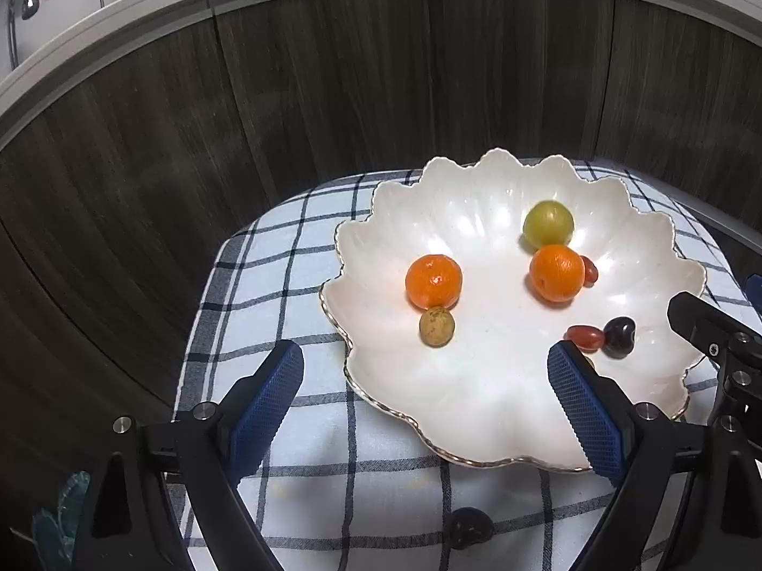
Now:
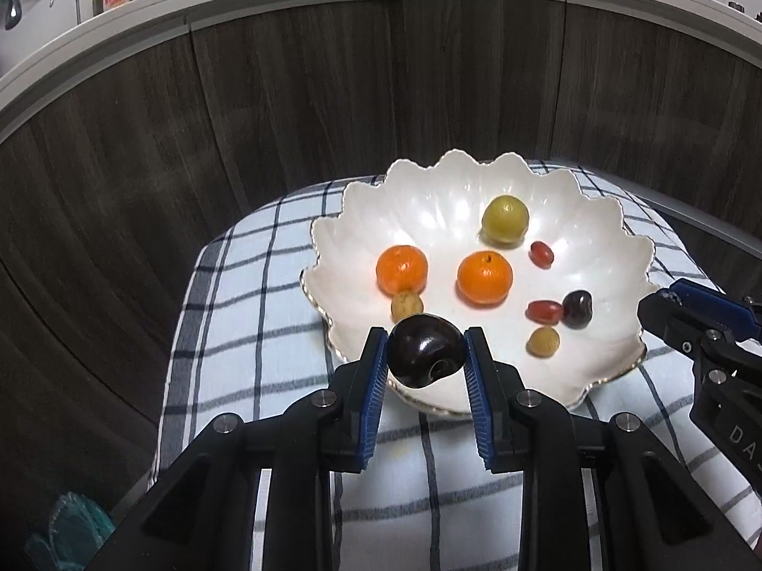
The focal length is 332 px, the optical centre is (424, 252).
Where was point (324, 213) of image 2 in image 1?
[354, 211]
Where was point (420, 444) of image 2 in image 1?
[438, 476]
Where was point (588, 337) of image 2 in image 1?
[628, 369]
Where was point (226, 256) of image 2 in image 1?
[248, 253]
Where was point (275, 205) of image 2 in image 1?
[303, 198]
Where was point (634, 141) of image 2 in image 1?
[682, 147]
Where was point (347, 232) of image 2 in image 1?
[377, 237]
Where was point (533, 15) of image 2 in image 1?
[581, 5]
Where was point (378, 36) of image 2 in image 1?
[416, 22]
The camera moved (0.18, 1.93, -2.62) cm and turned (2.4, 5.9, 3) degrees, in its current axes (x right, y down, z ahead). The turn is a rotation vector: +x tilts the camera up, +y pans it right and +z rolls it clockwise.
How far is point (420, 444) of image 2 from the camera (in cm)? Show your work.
Match in image 1: (438, 476)
Lens distortion: too large to triangulate
Depth ≈ 19.3 cm
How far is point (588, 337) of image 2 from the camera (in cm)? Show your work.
Match in image 1: (628, 369)
Lens distortion: too large to triangulate
Depth ≈ 23.6 cm
